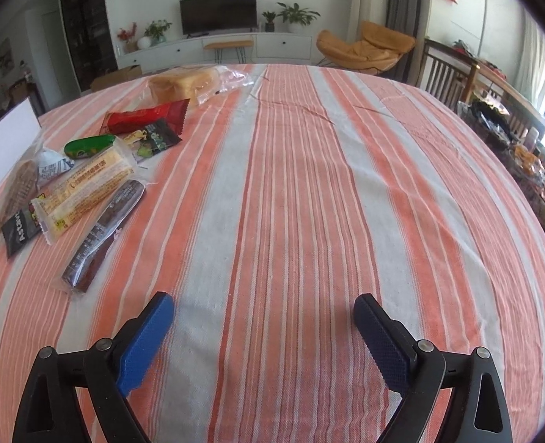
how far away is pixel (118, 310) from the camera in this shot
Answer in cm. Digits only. 10.5
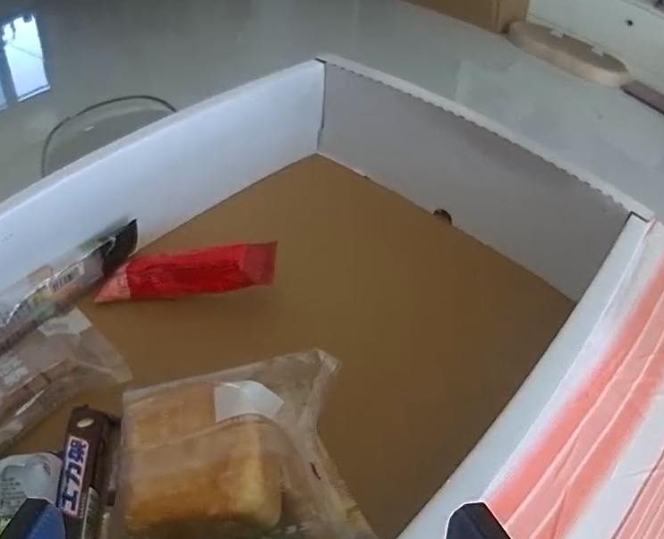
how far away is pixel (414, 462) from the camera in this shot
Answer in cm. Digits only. 31.1
